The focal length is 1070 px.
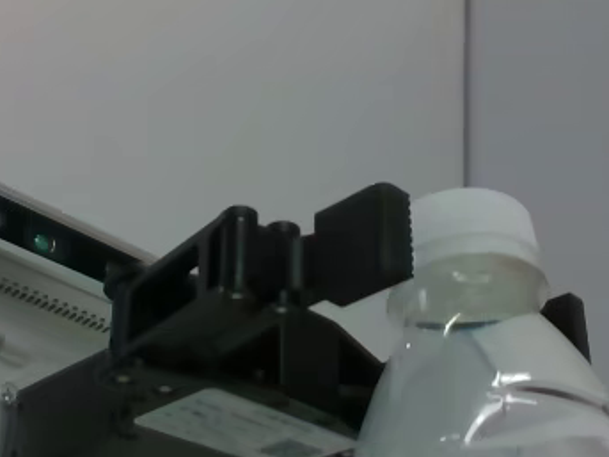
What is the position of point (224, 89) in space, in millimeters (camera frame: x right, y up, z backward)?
(-61, 105, -823)

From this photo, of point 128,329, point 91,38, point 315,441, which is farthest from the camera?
point 91,38

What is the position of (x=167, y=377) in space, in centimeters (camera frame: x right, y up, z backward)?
(-2.8, -3.0, -21.6)

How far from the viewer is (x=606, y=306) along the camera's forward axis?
70.9 cm

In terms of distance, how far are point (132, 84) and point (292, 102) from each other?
12.5 cm

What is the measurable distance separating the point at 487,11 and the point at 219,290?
2.366 ft

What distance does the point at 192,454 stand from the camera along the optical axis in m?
0.259

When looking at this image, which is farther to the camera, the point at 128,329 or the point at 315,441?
the point at 315,441

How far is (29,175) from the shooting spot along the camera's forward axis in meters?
0.768

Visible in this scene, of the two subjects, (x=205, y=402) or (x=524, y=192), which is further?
(x=524, y=192)

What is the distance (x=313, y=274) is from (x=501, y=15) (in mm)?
686

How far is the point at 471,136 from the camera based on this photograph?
0.884m

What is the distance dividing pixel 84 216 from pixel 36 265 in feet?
1.436

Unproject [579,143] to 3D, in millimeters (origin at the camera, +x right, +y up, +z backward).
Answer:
(187, 57, -747)

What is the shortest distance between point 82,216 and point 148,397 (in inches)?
22.38

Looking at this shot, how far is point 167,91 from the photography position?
2.650 feet

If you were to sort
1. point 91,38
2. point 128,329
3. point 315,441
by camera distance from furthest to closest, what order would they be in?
point 91,38 → point 315,441 → point 128,329

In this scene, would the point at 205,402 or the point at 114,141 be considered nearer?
the point at 205,402

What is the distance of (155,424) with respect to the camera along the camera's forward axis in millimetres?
239

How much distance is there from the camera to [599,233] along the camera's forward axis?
719 millimetres

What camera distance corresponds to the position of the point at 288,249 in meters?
0.202

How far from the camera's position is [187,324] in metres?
0.203

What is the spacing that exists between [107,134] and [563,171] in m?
0.327
